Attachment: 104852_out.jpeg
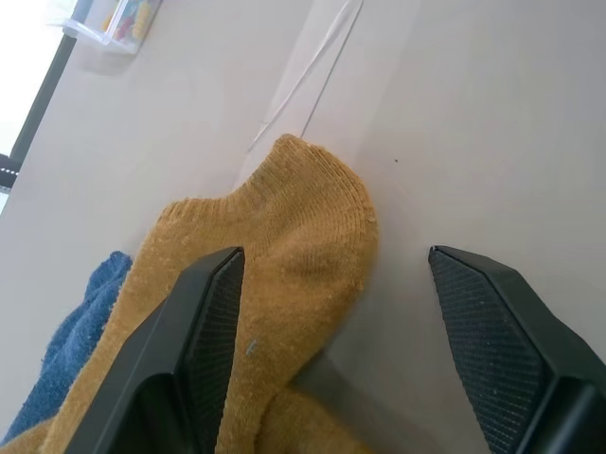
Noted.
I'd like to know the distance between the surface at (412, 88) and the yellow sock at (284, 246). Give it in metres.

~0.069 metres

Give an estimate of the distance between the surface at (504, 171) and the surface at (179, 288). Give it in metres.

~0.087 metres

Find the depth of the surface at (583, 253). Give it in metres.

~0.082 metres

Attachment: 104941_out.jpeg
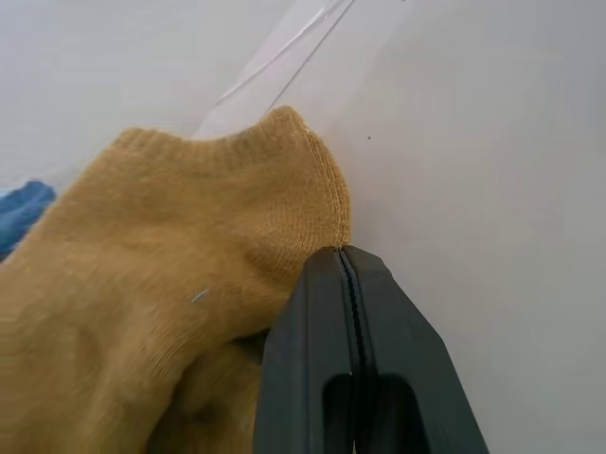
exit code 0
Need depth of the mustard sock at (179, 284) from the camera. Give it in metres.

~0.091 metres

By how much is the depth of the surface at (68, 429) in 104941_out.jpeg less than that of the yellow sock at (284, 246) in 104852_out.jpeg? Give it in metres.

0.038 metres

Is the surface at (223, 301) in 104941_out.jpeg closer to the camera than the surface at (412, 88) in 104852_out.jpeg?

yes

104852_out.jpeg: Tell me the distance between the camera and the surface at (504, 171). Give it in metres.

~0.100 metres

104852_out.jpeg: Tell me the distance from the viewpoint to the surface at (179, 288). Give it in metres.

~0.075 metres

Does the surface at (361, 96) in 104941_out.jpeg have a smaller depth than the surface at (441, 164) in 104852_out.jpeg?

no

